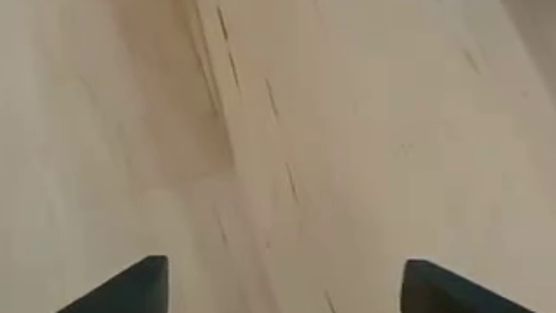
Prompt: Hey, which is nearer the camera, the spot at pixel (221,280) or the spot at pixel (336,72)?
Response: the spot at pixel (221,280)

Prompt: What distance is the spot at pixel (294,90) from the camera at, in centimetres? No need to be exact. Write numbers in words.
Response: seventeen centimetres

Prompt: Depth estimate for the spot at pixel (74,114), please. I need it in centimetres. No need to be exact. Write numbers in words.
Response: fifteen centimetres

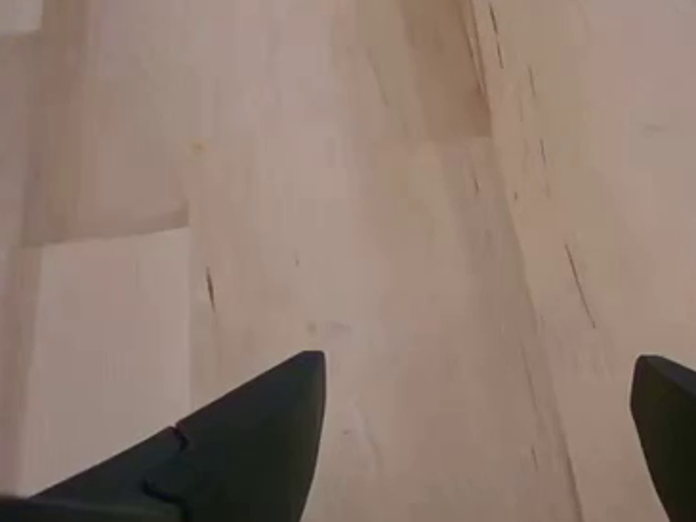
Prompt: What distance is the spot at pixel (140,153) from the camera at, in centimetres? No need to be exact. Write numbers in words.
Response: twenty centimetres

Prompt: Depth estimate for the spot at pixel (170,122), please. I need it in centimetres. No need to be exact. Write numbers in words.
Response: twenty centimetres

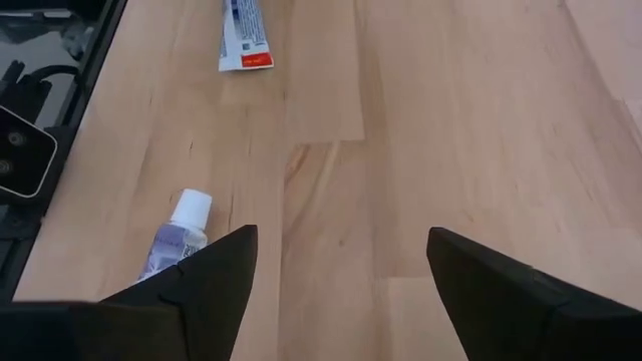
Prompt: What distance is the spot at pixel (474,116) from the camera at, in centimetres? No need to be exact. Write numbers in words.
Response: nineteen centimetres

Prompt: Depth estimate for the spot at pixel (512,272), please. I need it in centimetres. No need to be exact. Write numbers in words.
Response: seven centimetres

